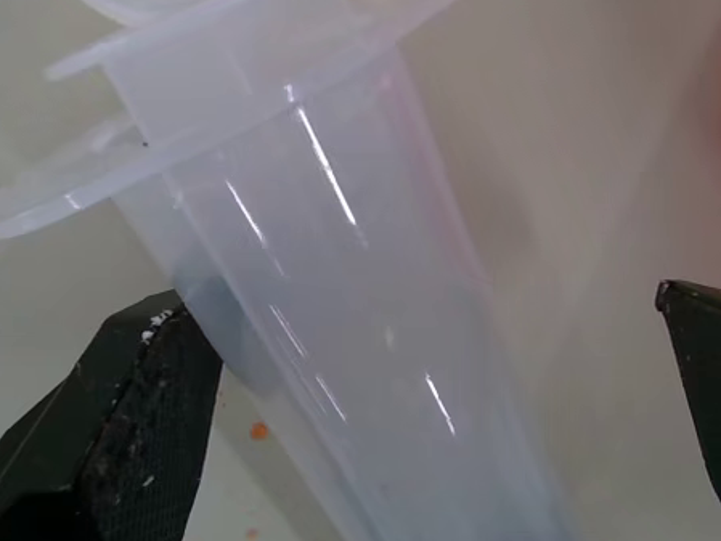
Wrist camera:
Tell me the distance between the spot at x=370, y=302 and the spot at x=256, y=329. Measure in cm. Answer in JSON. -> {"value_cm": 1.5}
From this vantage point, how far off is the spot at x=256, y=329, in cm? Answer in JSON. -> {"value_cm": 8.2}
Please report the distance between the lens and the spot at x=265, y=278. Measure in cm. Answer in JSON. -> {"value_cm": 7.8}
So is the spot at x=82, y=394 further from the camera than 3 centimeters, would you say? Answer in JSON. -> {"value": true}
